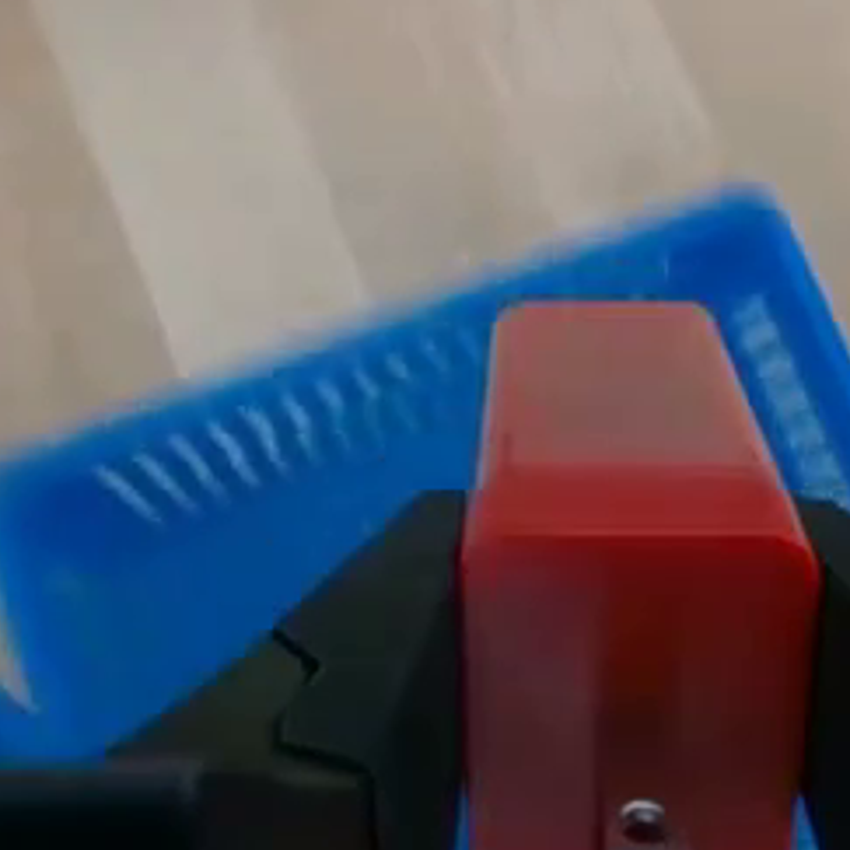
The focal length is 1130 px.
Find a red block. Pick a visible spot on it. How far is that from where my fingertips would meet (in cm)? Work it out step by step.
Where the fingertips would meet: pixel (611, 534), depth ≈ 10.9 cm
Red block: pixel (627, 519), depth ≈ 8.3 cm
Ahead = object depth − fingertip depth = 8.3 − 10.9 = -2.6 cm
Right of the fingertips ≈ -0.1 cm
Down from the fingertips ≈ -0.5 cm
Distance = √(ahead² + right² + down²) = √((-2.6)² + (-0.1)² + (-0.5)²) = 2.6 cm
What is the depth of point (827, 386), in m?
0.206
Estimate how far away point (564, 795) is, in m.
0.086
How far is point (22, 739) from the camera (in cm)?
18.2
